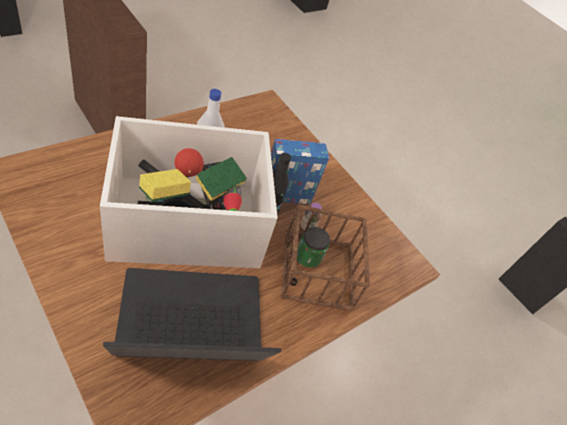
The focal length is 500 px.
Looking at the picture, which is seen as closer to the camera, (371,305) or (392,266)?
(371,305)

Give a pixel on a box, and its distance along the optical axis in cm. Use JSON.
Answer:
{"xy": [301, 167], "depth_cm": 140.5}

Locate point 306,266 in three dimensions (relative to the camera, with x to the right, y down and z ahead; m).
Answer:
(0.065, 0.150, 1.377)

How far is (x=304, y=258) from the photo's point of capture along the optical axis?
1.355 meters

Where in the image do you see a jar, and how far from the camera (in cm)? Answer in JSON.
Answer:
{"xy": [313, 247], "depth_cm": 131.4}

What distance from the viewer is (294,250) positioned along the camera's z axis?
1.243 meters

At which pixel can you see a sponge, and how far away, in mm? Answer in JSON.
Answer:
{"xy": [164, 185], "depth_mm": 1171}

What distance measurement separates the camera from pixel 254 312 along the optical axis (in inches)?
49.04

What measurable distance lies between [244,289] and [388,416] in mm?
1066

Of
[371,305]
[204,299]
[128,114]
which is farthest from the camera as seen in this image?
[128,114]

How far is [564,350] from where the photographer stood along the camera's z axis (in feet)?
7.810

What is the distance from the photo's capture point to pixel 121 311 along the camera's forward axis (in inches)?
46.12

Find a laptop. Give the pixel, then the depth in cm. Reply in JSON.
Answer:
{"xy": [189, 316], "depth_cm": 120.0}

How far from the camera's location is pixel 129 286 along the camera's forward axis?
1.216 m

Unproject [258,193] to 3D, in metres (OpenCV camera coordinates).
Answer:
(-0.070, -0.053, 1.385)

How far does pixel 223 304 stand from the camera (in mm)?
1242

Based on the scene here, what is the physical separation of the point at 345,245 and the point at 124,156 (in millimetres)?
671

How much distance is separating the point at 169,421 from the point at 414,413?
1.283 m

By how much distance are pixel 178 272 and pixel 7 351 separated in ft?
3.251

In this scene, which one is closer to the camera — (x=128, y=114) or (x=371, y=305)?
(x=371, y=305)

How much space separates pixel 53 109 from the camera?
2638mm
